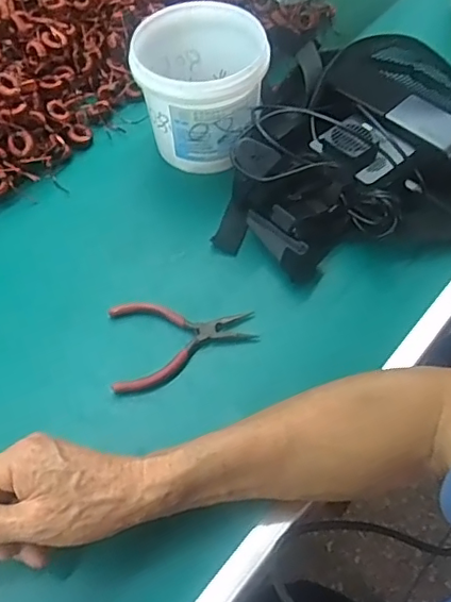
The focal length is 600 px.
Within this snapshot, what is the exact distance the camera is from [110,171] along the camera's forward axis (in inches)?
24.18

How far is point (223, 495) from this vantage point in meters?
0.41

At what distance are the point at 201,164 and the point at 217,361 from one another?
215 mm

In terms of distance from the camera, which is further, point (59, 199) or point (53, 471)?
point (59, 199)

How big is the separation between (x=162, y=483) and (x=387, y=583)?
0.84 m

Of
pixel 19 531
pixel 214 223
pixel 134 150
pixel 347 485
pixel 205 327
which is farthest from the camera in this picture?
pixel 134 150

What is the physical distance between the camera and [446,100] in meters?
0.63

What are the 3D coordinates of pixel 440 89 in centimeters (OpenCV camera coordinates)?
(23.4, -22.9, 63.1)

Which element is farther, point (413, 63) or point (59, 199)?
point (413, 63)

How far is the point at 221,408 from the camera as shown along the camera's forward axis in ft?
1.55

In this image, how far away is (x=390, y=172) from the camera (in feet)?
1.73

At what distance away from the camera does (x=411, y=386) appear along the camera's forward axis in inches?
16.20

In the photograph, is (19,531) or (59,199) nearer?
(19,531)

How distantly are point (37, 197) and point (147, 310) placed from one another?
0.578 feet

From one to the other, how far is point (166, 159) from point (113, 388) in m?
0.25

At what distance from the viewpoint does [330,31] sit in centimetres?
71.7

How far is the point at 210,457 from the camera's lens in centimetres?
40.4

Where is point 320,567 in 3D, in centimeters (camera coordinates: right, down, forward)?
(16.9, 47.0, 108.1)

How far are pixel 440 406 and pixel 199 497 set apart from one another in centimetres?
17.2

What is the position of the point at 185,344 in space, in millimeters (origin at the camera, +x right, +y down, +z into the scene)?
(-33, 36, 502)

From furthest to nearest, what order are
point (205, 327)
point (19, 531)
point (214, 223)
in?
1. point (214, 223)
2. point (205, 327)
3. point (19, 531)

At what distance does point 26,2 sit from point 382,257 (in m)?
0.46

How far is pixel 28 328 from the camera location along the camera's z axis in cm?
52.9
